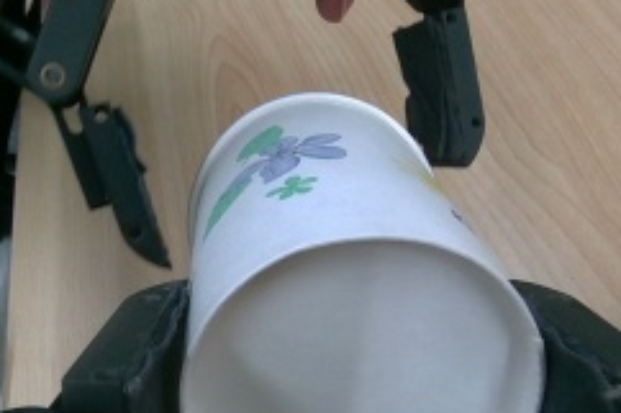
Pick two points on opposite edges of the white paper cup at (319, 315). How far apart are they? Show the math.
True span ≈ 4.7 cm
Endpoints: (191, 308), (534, 327)
Span in pixels = √((534 - 191)² + (327 - 308)²) = 344 px
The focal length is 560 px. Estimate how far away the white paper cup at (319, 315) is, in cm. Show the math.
Depth = focal length · true span / span in pixels = 560 · 4.7 / 344 = 7.7 cm
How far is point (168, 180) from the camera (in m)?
0.280
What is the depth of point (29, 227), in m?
0.280
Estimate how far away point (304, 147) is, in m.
0.094
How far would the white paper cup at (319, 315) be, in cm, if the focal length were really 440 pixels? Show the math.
Depth = focal length · true span / span in pixels = 440 · 4.7 / 344 = 6.0 cm
